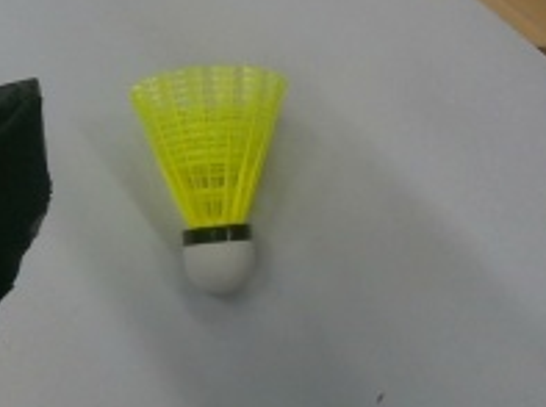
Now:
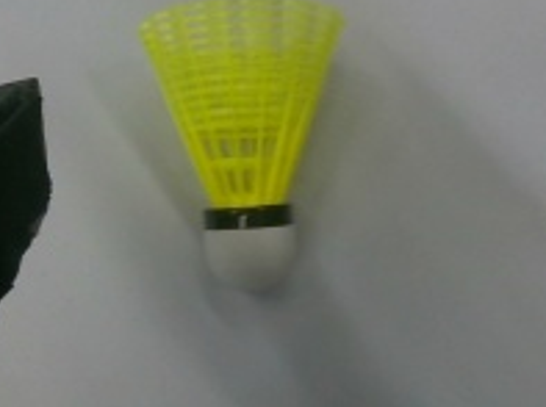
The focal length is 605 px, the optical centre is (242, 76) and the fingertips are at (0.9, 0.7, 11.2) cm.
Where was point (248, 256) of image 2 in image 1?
[219, 264]
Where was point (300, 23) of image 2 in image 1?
[256, 85]
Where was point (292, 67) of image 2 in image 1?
[250, 118]
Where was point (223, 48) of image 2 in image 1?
[198, 104]
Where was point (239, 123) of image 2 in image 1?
[211, 161]
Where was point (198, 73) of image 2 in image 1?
[179, 123]
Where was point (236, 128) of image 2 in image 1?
[209, 165]
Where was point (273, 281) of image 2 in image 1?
[239, 284]
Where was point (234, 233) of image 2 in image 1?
[207, 247]
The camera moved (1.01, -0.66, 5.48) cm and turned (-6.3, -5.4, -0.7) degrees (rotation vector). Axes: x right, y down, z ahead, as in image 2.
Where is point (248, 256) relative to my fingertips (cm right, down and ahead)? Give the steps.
Same point in image 1: (219, 264)
Lens distortion: small
With the camera's turn undone = (219, 264) rotated by (6.3, 5.4, 0.7) degrees = (274, 193)
Disparity in y = 193 − 256 = -63 px
Pixels from centre = 193 − 76 = 117 px
Depth = (focal length × move down − pixels from centre × move ahead) / disparity = (605 × (-0.66) − 117 × 5.48) / (-63) = (-399.3 − 641.16) / (-63) = -1040.46 / (-63) = 16.5 cm
Right of the camera = (x − centre x) × depth / focal length = (248 − 242) × 16.5 / 605 = 0.2 cm
Down from the camera = (y − centre y) × depth / focal length = (256 − 76) × 16.5 / 605 = 4.9 cm
Offset = (right, down, depth) − fingertips = (0.2, 4.9, 16.5) − (0.9, 0.7, 11.2) = (-0.7, 4.2, 5.3) cm
If I closed now, would that point be between the fingertips? no
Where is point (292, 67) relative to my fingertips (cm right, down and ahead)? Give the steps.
Same point in image 1: (250, 118)
Lens distortion: small
With the camera's turn undone = (250, 118) rotated by (6.3, 5.4, 0.7) degrees = (307, 52)
Disparity in x = 307 − 292 = 15 px
Pixels from centre = 307 − 242 = 65 px
Depth = (focal length × move right − pixels from centre × move ahead) / disparity = (605 × 1.01 − 65 × 5.48) / 15 = (611.05 − 356.2) / 15 = 254.85 / 15 = 17.0 cm
Right of the camera = (x − centre x) × depth / focal length = (292 − 242) × 17.0 / 605 = 1.4 cm
Down from the camera = (y − centre y) × depth / focal length = (67 − 76) × 17.0 / 605 = -0.3 cm
Offset = (right, down, depth) − fingertips = (1.4, -0.3, 17.0) − (0.9, 0.7, 11.2) = (0.5, -1.0, 5.8) cm
If I closed now, would that point be between the fingertips? no
